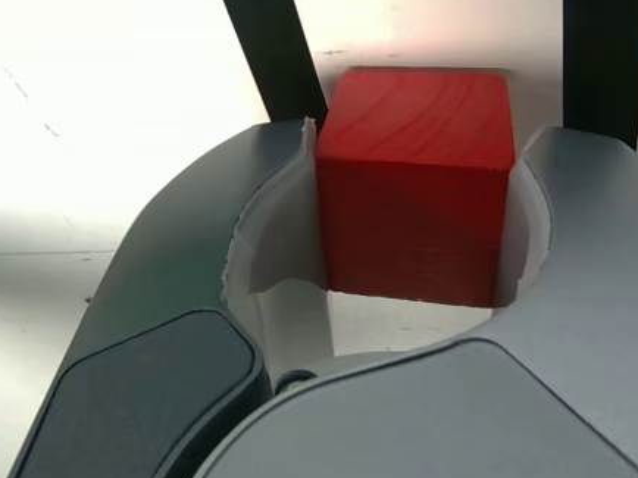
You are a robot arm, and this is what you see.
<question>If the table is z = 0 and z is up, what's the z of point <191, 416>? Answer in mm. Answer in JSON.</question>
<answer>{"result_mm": 104}</answer>
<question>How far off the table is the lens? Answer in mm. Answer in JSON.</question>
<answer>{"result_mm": 129}</answer>
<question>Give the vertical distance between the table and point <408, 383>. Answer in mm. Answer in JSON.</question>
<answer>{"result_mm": 99}</answer>
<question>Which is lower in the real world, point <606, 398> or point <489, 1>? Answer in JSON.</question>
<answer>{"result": "point <489, 1>"}</answer>
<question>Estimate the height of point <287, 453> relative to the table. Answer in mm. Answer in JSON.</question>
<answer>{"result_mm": 108}</answer>
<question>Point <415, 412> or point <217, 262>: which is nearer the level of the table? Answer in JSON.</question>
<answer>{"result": "point <217, 262>"}</answer>
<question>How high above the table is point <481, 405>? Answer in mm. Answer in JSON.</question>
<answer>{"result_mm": 101}</answer>
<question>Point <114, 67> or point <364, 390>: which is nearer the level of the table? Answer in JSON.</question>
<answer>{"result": "point <114, 67>"}</answer>
